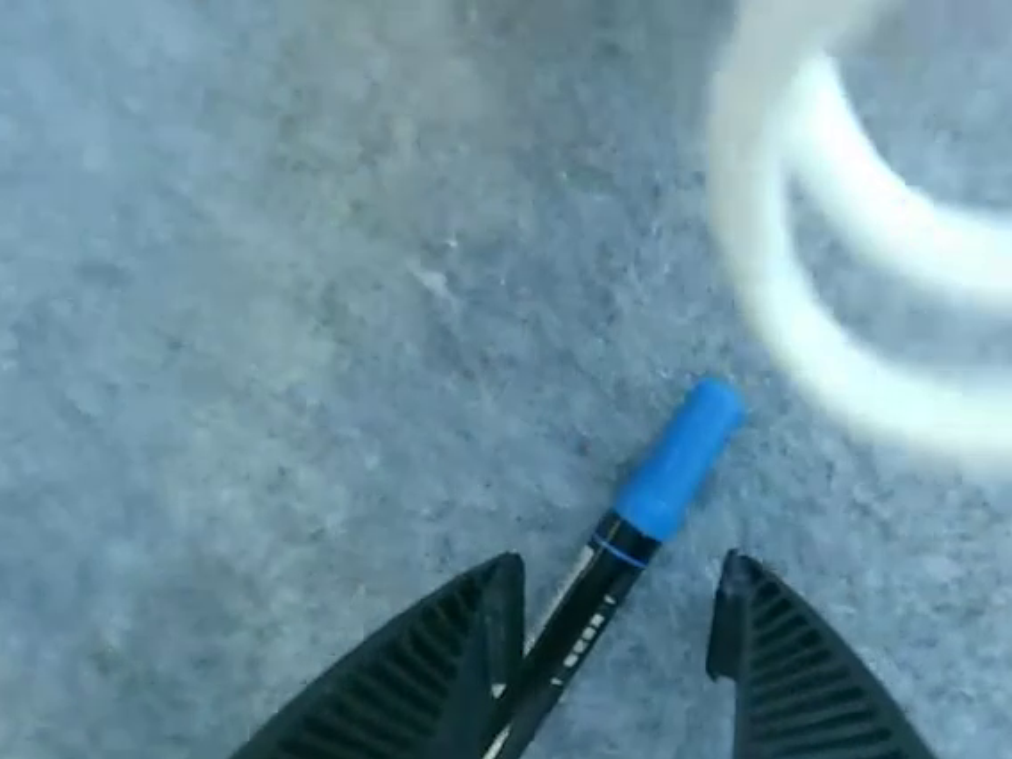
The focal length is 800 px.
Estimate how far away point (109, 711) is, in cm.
15.0
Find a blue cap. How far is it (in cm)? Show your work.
Location: (656, 483)
Endpoints: (636, 530), (724, 383)
Span in pixels = sqrt((724 - 636)^2 + (530 - 383)^2) = 171 px
Real span: about 2.7 cm
Distance from the camera = focal length * real span / span in pixels = 800 * 2.7 / 171 = 12.6 cm
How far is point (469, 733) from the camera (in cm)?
10.3
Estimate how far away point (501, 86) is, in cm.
14.4
